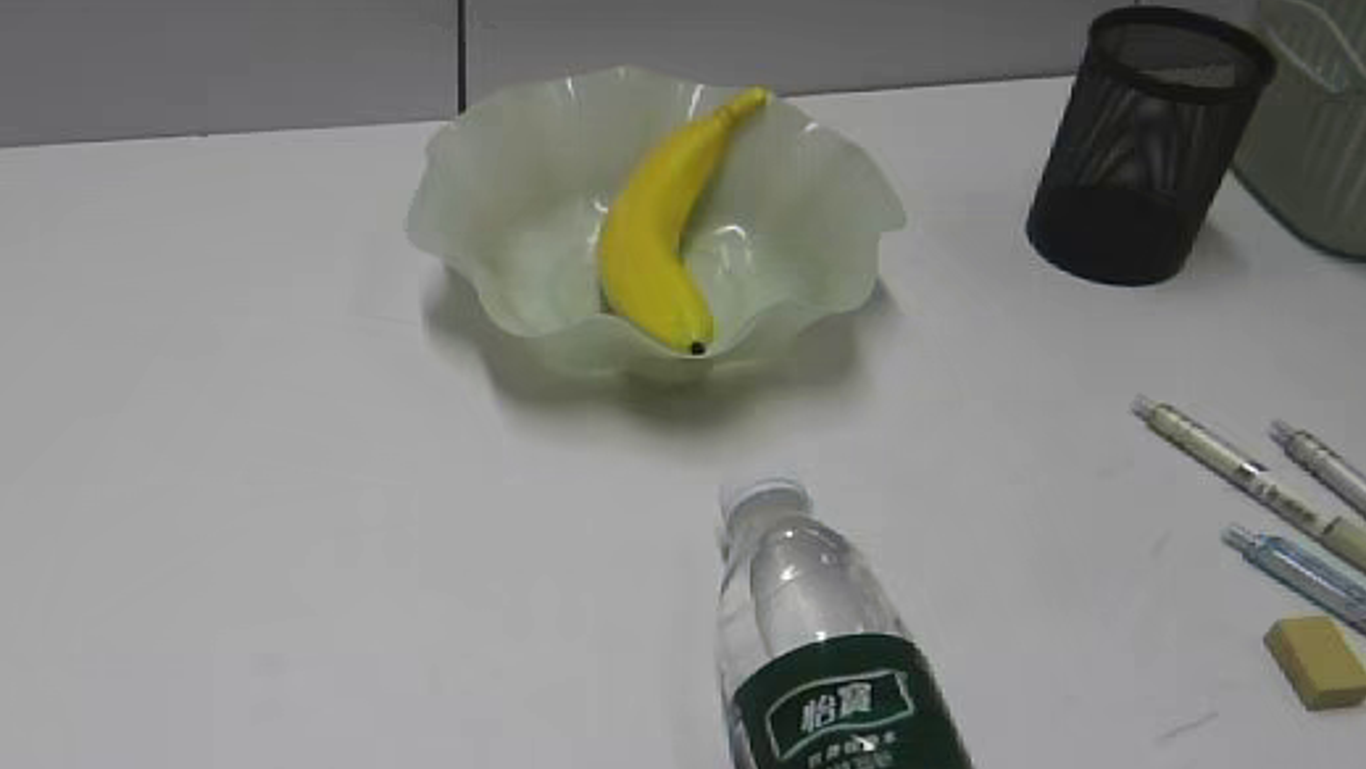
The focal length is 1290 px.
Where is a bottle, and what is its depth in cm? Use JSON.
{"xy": [851, 730], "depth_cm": 37.8}
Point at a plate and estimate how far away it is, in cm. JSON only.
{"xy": [511, 243], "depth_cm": 60.4}
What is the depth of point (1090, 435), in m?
0.547
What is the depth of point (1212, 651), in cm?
47.0
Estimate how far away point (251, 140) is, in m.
0.673
